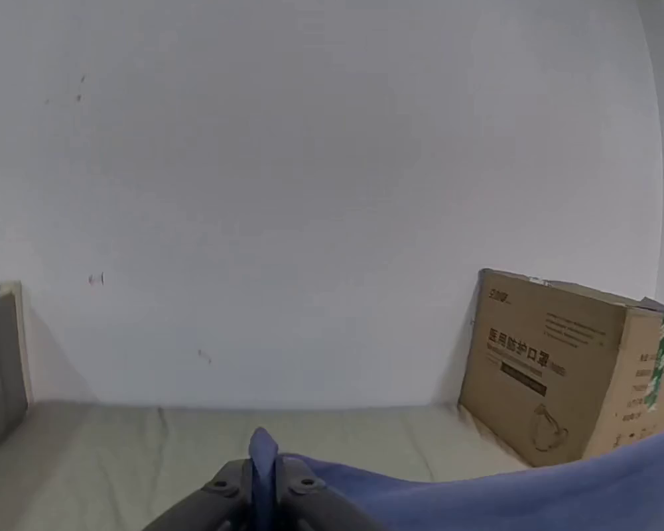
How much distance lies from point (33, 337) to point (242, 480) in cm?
121.5

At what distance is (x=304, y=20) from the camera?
104.7cm

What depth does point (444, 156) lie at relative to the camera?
1219 millimetres

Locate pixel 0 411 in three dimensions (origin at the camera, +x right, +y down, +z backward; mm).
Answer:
(-862, 372, -671)

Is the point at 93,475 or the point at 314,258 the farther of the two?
the point at 314,258

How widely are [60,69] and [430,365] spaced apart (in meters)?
1.570

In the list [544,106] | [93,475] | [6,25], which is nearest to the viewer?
[93,475]

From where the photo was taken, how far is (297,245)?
3.661 ft

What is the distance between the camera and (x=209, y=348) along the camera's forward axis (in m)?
1.070

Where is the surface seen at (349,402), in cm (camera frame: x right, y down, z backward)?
(7.0, 45.8, -121.8)

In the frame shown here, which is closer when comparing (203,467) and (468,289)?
(203,467)

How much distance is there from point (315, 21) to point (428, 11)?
42.9cm

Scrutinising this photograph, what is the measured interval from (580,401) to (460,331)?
54.3 centimetres

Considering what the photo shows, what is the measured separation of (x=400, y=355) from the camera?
4.116 feet

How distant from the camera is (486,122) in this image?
125.2 centimetres

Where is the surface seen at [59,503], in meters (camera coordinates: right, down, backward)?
(-0.535, 0.478, -0.514)

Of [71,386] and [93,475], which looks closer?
[93,475]

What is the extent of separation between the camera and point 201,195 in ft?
3.355

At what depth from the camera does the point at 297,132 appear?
1081 millimetres

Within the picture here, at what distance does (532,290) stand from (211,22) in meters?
1.256

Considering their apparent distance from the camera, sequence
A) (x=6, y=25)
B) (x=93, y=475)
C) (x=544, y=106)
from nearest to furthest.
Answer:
(x=93, y=475) → (x=6, y=25) → (x=544, y=106)

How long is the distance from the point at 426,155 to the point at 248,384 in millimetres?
931

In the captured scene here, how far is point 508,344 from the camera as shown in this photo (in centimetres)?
114.0
